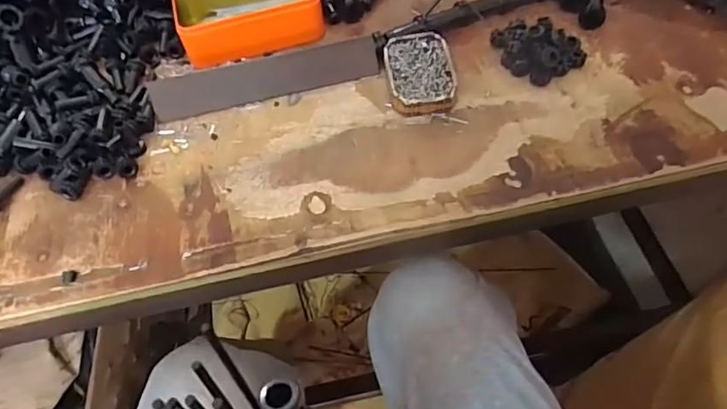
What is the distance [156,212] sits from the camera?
438 mm

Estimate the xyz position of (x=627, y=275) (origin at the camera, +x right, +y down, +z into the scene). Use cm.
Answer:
(53.4, 14.3, 105.0)

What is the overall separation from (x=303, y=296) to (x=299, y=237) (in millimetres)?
730

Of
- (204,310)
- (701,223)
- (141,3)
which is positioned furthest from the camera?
(204,310)

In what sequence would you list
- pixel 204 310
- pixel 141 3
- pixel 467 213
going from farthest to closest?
pixel 204 310 → pixel 141 3 → pixel 467 213

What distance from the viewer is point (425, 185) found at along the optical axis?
43.5 centimetres

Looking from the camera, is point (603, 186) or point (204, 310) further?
point (204, 310)

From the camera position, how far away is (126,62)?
522mm

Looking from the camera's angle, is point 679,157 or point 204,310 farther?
point 204,310

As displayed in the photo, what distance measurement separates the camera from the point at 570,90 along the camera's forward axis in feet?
1.553

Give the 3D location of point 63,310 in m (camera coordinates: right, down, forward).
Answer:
(-0.232, 0.082, 0.396)

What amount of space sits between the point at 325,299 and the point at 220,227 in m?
0.733

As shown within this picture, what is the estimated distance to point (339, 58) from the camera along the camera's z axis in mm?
498

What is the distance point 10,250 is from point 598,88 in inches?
20.78

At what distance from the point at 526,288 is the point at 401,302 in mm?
685

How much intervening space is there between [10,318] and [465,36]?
0.472 metres

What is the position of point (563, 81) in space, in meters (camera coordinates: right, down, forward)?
(0.186, -0.115, 0.480)

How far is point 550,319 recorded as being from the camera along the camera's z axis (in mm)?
1073

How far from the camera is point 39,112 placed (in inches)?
18.86

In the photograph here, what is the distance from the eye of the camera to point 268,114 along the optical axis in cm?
48.8

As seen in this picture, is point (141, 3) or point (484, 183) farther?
point (141, 3)

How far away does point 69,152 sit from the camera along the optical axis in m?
0.451

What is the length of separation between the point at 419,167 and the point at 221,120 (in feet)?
0.635
